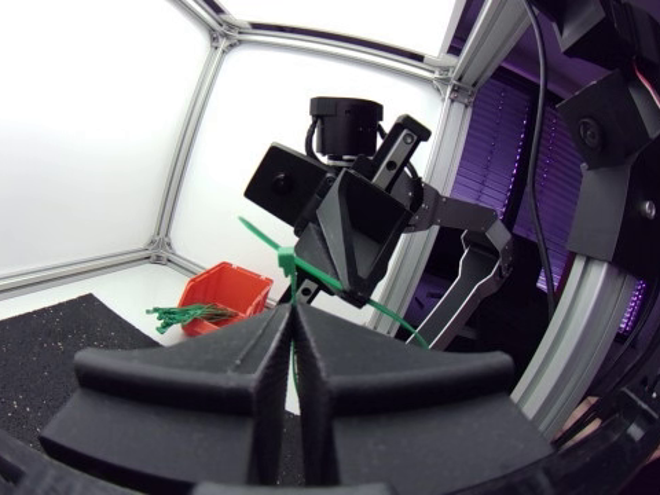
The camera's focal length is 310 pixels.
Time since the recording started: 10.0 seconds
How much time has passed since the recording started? 10.0 seconds have passed since the recording started.
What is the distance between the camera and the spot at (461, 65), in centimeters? 57.5
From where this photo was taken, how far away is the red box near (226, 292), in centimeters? 76.8
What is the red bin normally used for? Storing small parts
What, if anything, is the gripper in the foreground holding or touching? It is holding a green cable tie.
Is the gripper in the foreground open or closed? The gripper's tips are closed together.
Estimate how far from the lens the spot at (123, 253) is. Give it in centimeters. 75.3
